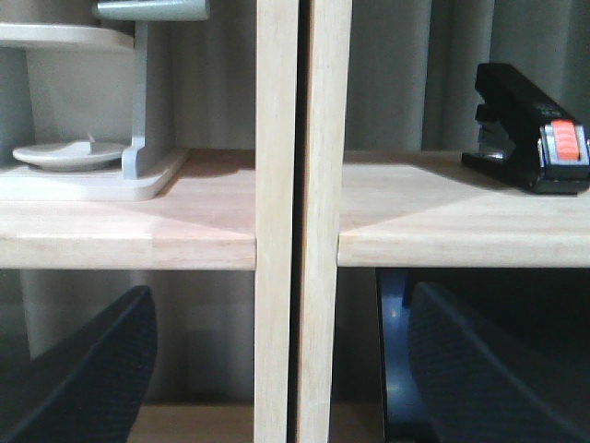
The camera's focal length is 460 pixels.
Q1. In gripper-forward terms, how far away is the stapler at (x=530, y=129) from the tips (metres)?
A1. 0.242 m

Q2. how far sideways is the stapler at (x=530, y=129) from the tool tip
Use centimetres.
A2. right: 19.2 cm

